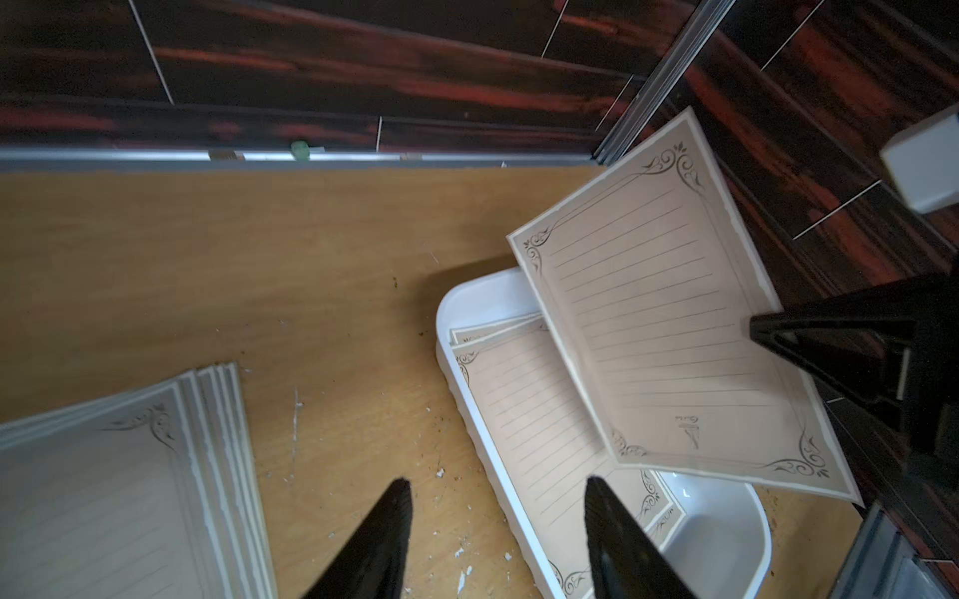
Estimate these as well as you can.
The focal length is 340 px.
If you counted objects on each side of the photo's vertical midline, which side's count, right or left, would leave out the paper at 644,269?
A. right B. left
B
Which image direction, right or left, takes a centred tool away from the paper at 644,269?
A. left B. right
A
